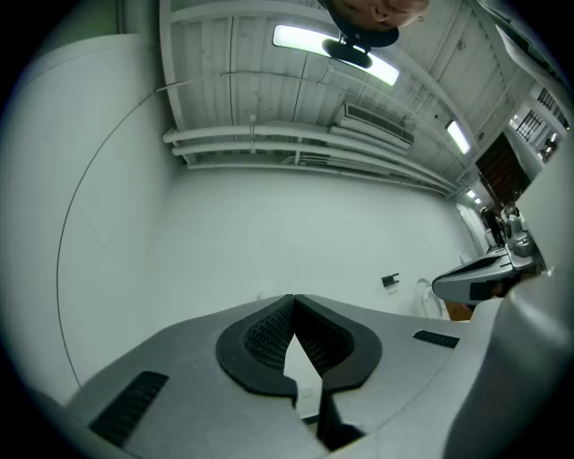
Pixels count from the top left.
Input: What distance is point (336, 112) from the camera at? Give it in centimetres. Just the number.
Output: 123.9
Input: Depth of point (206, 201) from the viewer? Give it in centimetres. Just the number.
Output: 123.3
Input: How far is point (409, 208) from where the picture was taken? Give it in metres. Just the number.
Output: 1.759
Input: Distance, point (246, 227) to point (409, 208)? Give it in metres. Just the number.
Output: 2.420
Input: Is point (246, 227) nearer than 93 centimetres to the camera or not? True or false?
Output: false
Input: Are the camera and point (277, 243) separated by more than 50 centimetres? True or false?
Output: true
